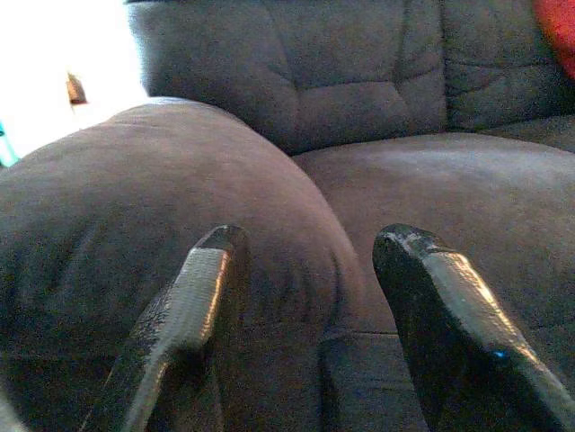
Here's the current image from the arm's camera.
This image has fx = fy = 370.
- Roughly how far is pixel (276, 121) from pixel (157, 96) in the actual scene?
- About 0.225m.
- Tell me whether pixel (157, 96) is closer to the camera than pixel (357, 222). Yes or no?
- No.
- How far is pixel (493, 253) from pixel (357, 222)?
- About 0.136m.
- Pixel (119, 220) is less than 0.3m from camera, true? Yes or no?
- Yes.
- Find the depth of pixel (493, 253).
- About 0.352m.
